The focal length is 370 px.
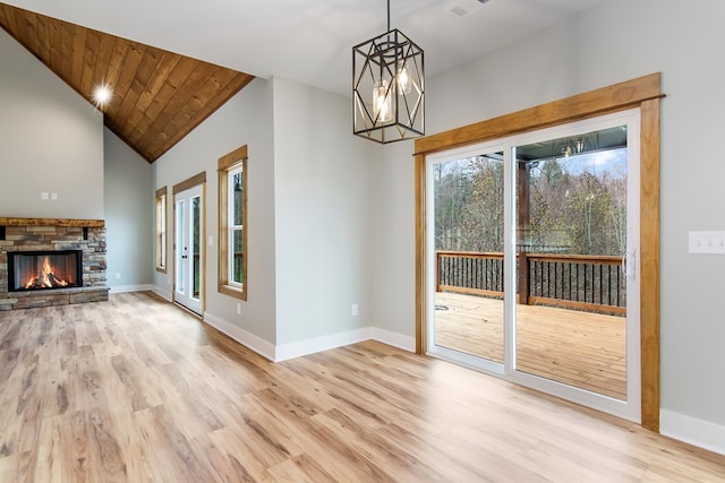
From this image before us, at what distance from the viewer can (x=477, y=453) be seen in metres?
2.05

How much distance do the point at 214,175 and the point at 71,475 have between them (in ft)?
12.2

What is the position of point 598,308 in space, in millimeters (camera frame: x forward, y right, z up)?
(2740, 1727, -489)

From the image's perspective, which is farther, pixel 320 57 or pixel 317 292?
pixel 317 292

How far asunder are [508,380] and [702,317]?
1373 millimetres

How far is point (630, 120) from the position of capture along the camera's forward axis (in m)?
2.40

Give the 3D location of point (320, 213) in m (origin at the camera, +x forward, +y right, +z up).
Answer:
(3.91, -0.44, 0.30)

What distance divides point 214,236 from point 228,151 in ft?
3.75

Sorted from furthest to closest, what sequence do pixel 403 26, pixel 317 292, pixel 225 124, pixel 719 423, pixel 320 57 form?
1. pixel 225 124
2. pixel 317 292
3. pixel 320 57
4. pixel 403 26
5. pixel 719 423

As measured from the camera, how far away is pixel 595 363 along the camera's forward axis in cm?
299

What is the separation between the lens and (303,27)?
2.77 m

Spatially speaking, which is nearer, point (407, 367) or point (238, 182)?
point (407, 367)

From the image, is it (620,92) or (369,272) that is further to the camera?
(369,272)

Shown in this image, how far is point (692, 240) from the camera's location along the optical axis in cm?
214

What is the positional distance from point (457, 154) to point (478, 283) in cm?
121

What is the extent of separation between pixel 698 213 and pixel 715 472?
4.39 feet

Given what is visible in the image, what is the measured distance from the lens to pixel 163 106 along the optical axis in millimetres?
5566

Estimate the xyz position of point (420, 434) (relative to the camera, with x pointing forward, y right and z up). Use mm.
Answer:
(2234, 348, -1155)

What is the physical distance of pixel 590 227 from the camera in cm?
267

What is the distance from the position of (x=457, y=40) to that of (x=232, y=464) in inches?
128

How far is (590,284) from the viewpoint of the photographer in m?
2.74

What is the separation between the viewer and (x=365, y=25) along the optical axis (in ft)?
8.99

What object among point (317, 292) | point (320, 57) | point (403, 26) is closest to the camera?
point (403, 26)
